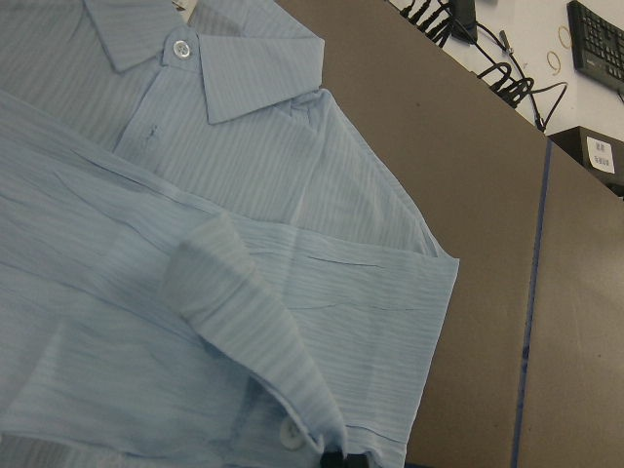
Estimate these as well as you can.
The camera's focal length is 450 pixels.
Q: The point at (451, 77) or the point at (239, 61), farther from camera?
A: the point at (451, 77)
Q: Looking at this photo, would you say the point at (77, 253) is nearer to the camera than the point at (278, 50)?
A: yes
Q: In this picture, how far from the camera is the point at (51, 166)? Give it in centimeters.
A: ~25.7 centimeters
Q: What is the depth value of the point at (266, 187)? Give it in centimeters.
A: ~33.3 centimeters
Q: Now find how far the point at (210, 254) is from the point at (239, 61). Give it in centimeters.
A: ~15.6 centimeters
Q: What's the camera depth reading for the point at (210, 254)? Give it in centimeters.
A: ~26.1 centimeters
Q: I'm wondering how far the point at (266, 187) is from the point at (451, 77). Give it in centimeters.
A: ~26.3 centimeters
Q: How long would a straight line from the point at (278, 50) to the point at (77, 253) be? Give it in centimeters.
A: ~20.8 centimeters
